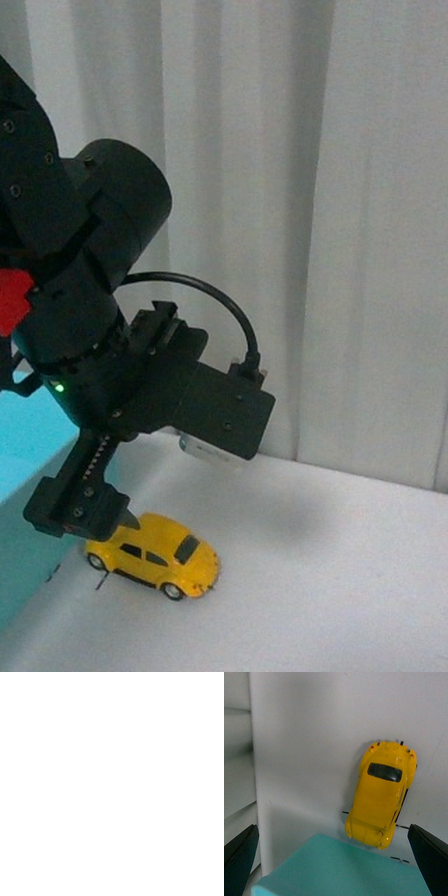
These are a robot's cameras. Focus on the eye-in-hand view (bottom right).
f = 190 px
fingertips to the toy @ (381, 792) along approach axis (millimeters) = 53
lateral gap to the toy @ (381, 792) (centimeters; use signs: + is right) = 5
